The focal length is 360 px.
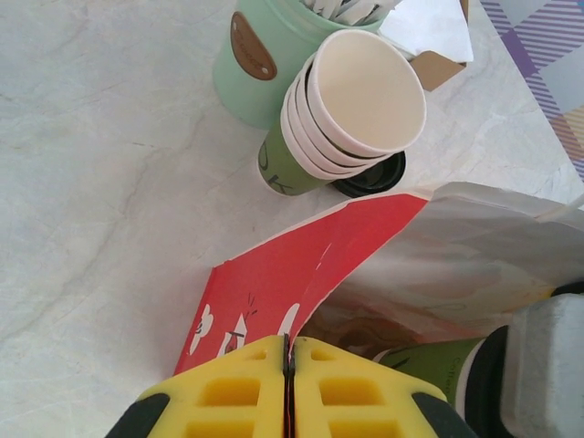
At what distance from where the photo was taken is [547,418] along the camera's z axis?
9.0cm

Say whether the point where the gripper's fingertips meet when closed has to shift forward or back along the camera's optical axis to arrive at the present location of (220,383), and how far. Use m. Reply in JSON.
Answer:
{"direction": "back", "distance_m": 0.023}

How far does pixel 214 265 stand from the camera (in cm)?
32.7

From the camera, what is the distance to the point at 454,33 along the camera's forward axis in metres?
0.443

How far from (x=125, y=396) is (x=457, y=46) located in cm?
51.2

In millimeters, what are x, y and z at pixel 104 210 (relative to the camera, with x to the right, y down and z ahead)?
(-154, -8, 301)

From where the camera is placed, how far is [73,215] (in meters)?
0.291

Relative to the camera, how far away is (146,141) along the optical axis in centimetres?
32.6

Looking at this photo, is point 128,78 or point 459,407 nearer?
point 459,407

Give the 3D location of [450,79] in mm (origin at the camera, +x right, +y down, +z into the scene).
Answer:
(233, -200, 508)

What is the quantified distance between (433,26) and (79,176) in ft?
1.424

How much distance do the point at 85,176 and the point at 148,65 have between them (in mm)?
125

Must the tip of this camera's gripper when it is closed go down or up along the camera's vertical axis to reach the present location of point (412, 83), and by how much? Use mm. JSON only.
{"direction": "up", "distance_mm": 132}

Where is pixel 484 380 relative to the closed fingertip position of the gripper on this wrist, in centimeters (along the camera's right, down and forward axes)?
(8.6, 3.5, 6.2)

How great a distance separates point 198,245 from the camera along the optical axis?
32.5 centimetres

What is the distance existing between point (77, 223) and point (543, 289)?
319 millimetres

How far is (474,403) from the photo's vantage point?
6.17 inches

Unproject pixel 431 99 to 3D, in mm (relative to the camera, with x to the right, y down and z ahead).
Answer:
(196, -163, 483)

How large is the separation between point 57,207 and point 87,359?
0.404 ft

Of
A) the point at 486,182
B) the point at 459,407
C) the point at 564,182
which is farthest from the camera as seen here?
the point at 564,182

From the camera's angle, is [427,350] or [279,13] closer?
[427,350]

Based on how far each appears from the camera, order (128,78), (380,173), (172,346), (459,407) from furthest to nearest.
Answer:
(380,173)
(128,78)
(172,346)
(459,407)

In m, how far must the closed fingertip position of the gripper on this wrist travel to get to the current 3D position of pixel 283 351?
0.015

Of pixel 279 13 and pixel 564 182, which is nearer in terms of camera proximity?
pixel 279 13

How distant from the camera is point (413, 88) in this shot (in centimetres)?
25.3

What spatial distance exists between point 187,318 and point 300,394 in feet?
0.873

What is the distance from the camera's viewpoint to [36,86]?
0.984 feet
